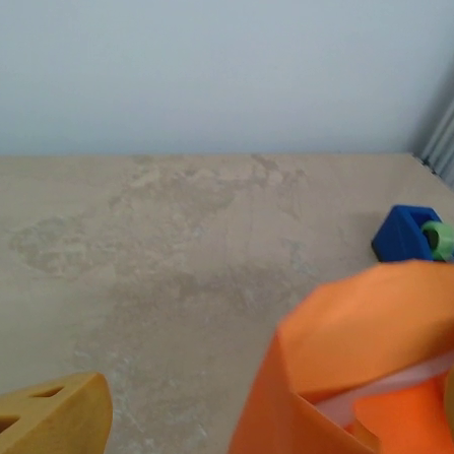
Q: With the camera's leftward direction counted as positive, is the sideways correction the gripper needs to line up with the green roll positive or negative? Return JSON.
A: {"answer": "negative"}
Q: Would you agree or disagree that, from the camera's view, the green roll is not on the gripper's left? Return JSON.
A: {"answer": "agree"}
